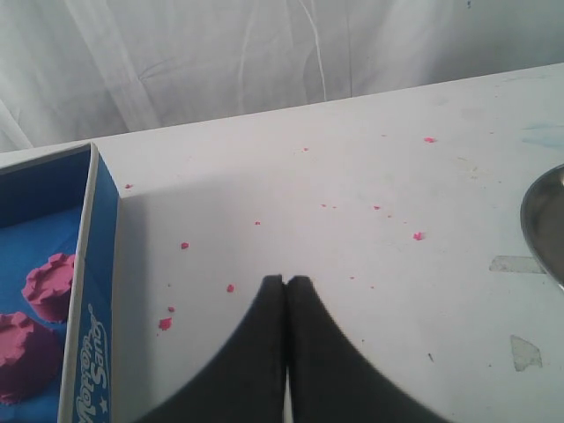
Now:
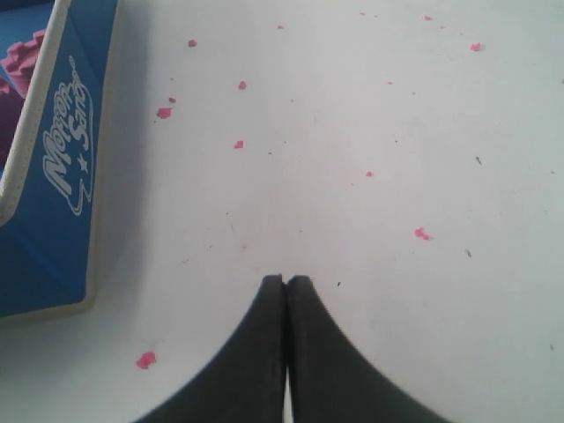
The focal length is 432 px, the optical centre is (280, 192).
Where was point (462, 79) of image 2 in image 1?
[408, 268]
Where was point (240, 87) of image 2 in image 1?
[228, 290]
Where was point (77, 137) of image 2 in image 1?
[98, 381]
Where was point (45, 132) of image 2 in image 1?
[77, 398]
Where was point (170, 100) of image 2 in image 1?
[169, 309]
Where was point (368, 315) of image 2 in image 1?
out of view
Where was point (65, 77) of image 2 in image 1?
[86, 328]
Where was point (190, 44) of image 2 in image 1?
[183, 246]
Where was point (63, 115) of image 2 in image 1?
[87, 367]
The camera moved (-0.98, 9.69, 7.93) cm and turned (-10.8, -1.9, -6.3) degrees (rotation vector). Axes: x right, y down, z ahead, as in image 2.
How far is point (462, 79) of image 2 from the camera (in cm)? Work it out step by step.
Same point in image 1: (408, 268)
Lens distortion: small
With the camera's turn undone = (408, 268) rotated by (10.8, 1.9, 6.3) degrees = (417, 201)
Parallax in y = 201 − 79 = 122 px
Pixels from centre = 201 − 192 = 9 px
Depth = (focal length × move down − pixels from centre × move ahead) ÷ parallax = (432 × 9.69 − 9 × 7.93) ÷ 122 = (4186.08 − 71.37) ÷ 122 = 4114.71 ÷ 122 = 33.7 cm
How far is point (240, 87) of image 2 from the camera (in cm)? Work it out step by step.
Same point in image 1: (228, 290)
Lens distortion: small
With the camera's turn undone = (228, 290) rotated by (10.8, 1.9, 6.3) degrees = (238, 202)
Parallax in y = 202 − 87 = 115 px
Pixels from centre = 202 − 192 = 10 px
Depth = (focal length × move down − pixels from centre × move ahead) ÷ parallax = (432 × 9.69 − 10 × 7.93) ÷ 115 = (4186.08 − 79.3) ÷ 115 = 4106.78 ÷ 115 = 35.7 cm
